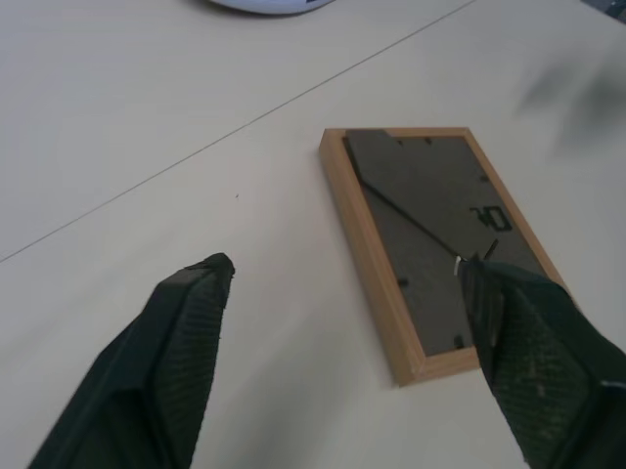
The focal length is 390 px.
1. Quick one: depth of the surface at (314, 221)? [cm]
Depth: 24.6cm.
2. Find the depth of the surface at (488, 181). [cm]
Maybe 26.6cm.
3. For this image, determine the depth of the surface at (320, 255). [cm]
I'd estimate 23.3cm.
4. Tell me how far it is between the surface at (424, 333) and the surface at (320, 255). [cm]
About 7.5cm apart.
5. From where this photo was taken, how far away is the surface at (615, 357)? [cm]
It's 5.8cm away.
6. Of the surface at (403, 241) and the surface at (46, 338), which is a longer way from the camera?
My answer is the surface at (403, 241).
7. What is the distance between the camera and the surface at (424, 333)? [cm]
Roughly 19.4cm.
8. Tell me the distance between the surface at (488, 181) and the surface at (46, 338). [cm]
27.6cm
